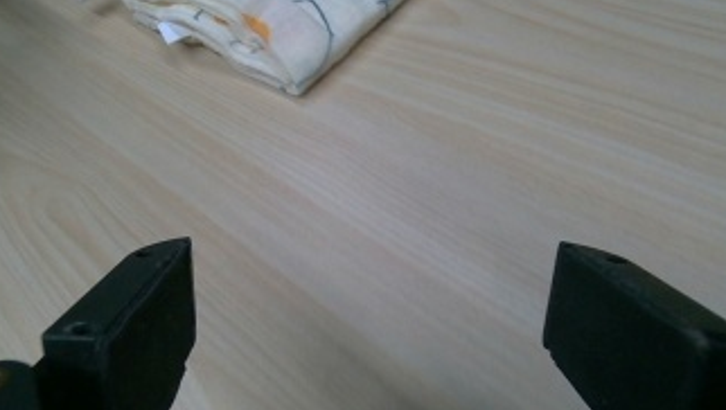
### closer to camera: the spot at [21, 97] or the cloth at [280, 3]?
cloth at [280, 3]

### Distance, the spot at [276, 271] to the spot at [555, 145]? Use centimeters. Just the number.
10.4

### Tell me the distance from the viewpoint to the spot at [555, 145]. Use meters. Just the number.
0.173

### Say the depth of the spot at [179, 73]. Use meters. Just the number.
0.233

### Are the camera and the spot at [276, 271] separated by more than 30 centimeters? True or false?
false

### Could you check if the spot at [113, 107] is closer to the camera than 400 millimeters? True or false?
true

